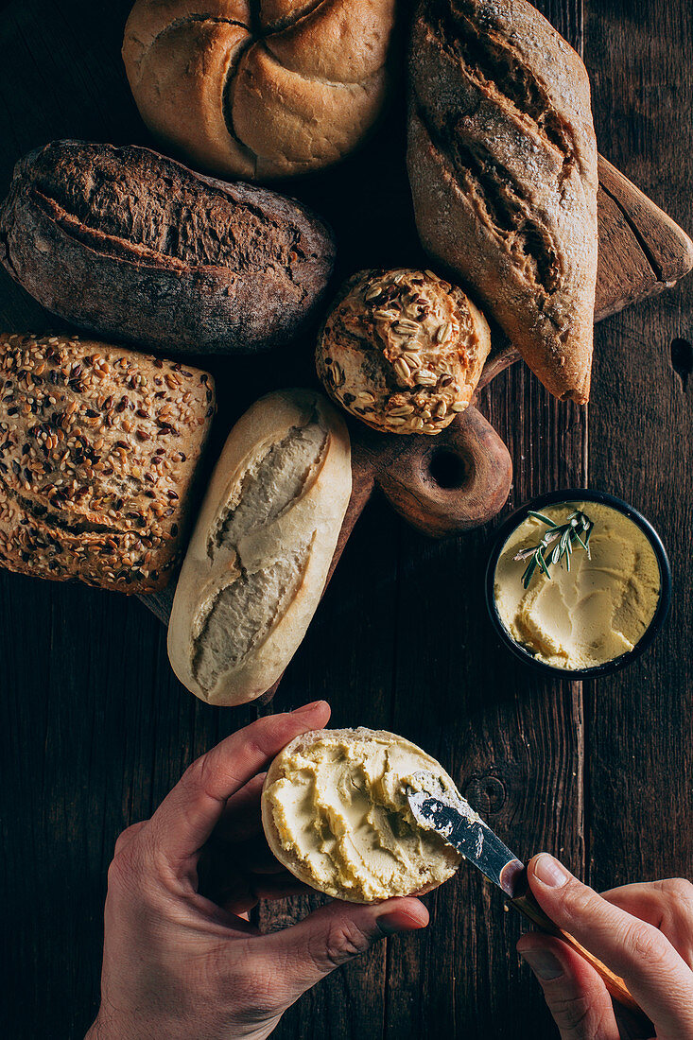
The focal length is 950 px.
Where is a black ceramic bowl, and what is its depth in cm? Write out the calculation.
Pixel: (578, 498)
Opposite edges: (561, 492), (598, 677)
Span in pixels = sqrt((598 - 561)^2 + (677 - 492)^2) = 189 px
Physical span ≈ 9.3 cm
Distance = focal length * physical span / span in pixels = 950 * 9.3 / 189 = 46.7 cm
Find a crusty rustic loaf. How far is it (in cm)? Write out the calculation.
Pixel: (259, 546)
Opposite edges: (209, 702), (309, 390)
Span in pixels = sqrt((309 - 209)^2 + (702 - 390)^2) = 328 px
Physical span ≈ 15.0 cm
Distance = focal length * physical span / span in pixels = 950 * 15.0 / 328 = 43.4 cm
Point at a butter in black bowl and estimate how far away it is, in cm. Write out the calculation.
Pixel: (578, 583)
Opposite edges: (571, 488), (581, 677)
Span in pixels = sqrt((581 - 571)^2 + (677 - 488)^2) = 189 px
Physical span ≈ 9.5 cm
Distance = focal length * physical span / span in pixels = 950 * 9.5 / 189 = 47.8 cm
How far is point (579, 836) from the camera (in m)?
0.515
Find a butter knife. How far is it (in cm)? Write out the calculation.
Pixel: (499, 869)
Opposite edges: (412, 777), (648, 1025)
Span in pixels = sqrt((648 - 412)^2 + (1025 - 777)^2) = 342 px
Physical span ≈ 14.6 cm
Distance = focal length * physical span / span in pixels = 950 * 14.6 / 342 = 40.6 cm
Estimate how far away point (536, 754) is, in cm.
51.7
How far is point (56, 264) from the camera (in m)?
0.411
